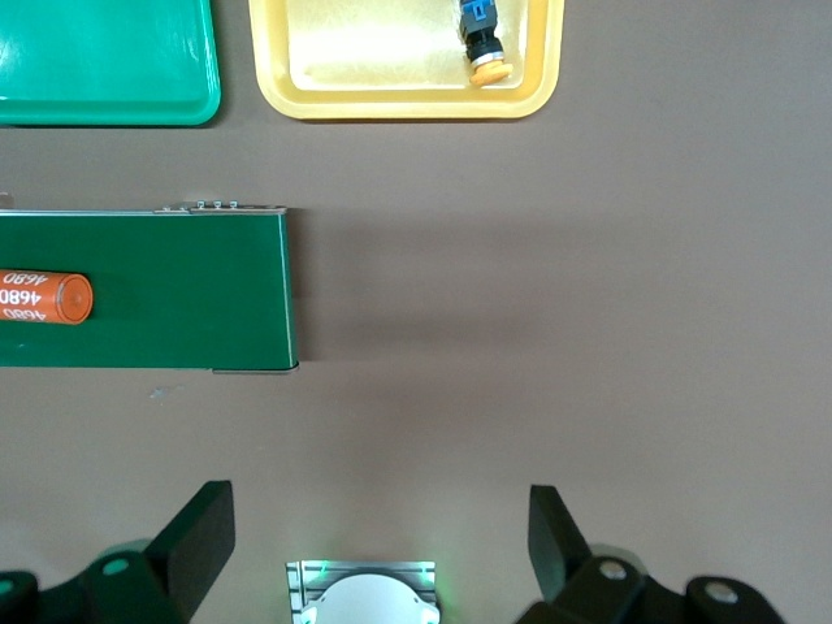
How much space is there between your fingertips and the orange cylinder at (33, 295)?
428 millimeters
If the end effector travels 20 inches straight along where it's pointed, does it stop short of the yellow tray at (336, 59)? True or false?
false
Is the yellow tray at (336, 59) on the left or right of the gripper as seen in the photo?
left
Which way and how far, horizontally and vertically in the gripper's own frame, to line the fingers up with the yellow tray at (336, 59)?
62 millimeters to the left; 257 millimeters up
